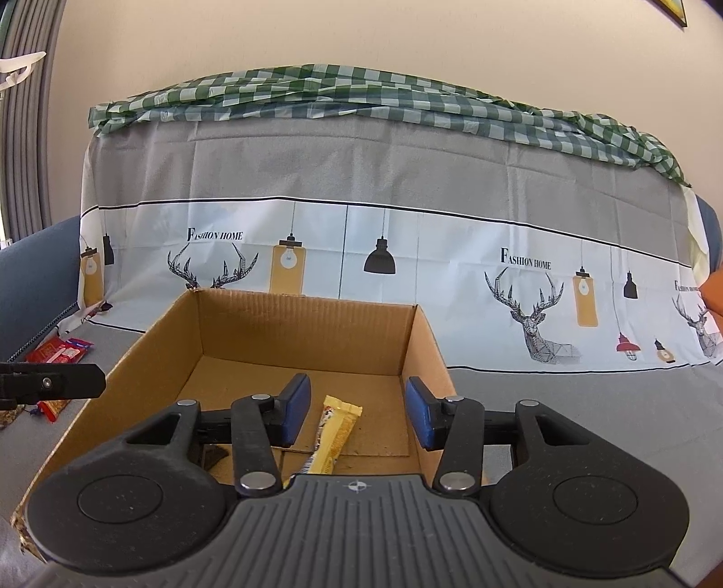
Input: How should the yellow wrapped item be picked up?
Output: Grip it gently, without crushing it.
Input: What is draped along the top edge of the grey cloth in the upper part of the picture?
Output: It is a green and white checkered cloth.
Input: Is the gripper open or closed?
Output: The gripper is open, with its two fingers held apart.
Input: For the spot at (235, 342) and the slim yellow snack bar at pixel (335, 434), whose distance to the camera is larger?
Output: spot at (235, 342)
